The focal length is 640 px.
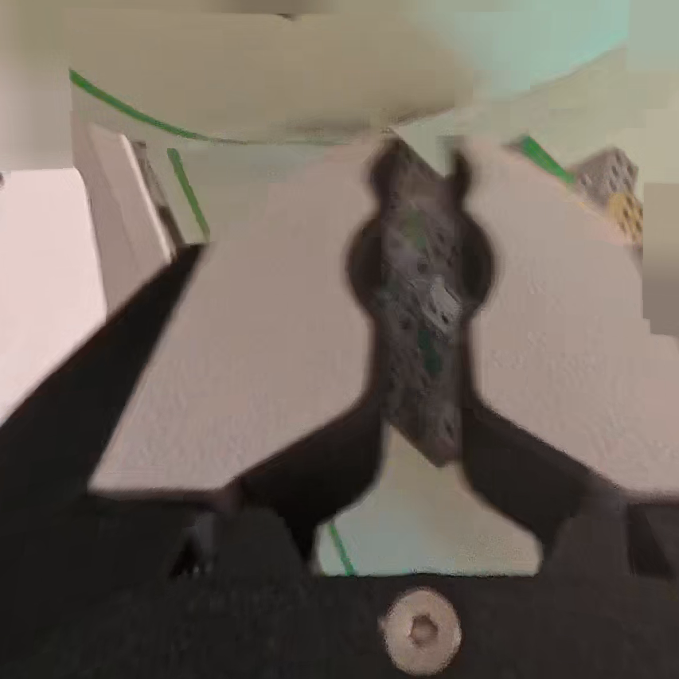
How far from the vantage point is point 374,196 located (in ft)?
0.342

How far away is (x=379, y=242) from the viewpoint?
0.336 feet

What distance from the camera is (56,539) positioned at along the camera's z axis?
0.069 metres

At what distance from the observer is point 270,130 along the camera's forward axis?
0.126m

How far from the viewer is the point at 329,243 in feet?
0.314

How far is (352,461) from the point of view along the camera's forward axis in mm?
77

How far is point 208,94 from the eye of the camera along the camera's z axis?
114 millimetres

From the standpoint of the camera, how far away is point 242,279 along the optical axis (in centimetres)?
9.1
